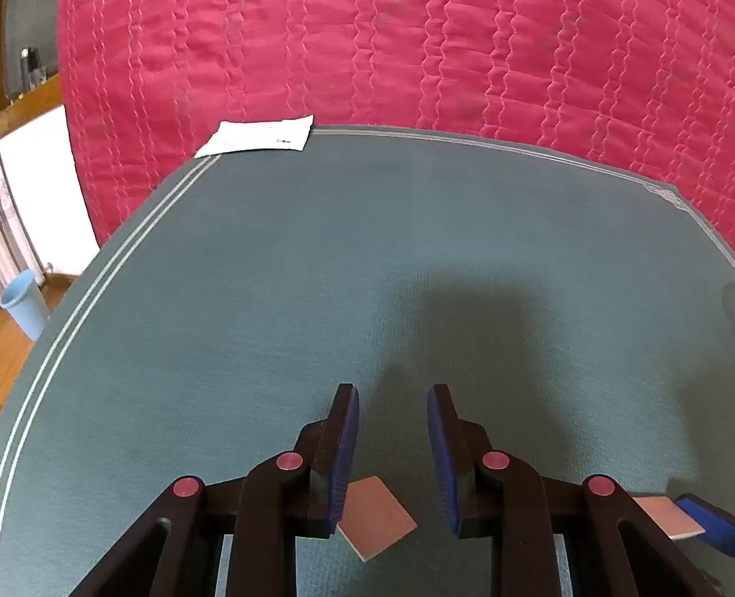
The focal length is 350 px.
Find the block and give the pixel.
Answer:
(670,515)

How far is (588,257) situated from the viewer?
10.10 inches

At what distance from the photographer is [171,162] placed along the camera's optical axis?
52.8cm

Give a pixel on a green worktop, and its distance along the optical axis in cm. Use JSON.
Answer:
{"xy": [280, 301], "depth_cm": 21.5}

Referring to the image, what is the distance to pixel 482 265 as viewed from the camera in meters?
0.244

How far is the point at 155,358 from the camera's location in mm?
180

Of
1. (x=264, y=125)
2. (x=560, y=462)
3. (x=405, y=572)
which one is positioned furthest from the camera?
(x=264, y=125)

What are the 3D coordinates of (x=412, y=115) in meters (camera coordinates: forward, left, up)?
(0.471, -0.062, 0.273)

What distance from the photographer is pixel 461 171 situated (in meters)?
0.359

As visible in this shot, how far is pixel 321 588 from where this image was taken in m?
0.102

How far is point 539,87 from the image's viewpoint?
16.46 inches

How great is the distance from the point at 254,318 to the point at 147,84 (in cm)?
54.6

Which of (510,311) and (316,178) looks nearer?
(510,311)

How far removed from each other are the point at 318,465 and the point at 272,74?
538 mm

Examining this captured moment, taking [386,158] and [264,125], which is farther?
[264,125]

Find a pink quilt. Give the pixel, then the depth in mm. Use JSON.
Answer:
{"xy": [394, 16], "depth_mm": 375}

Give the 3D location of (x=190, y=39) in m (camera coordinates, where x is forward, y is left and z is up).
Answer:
(0.392, 0.291, 0.408)

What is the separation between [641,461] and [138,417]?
0.272 meters

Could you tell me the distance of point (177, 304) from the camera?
8.31 inches

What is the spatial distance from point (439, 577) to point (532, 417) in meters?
0.093
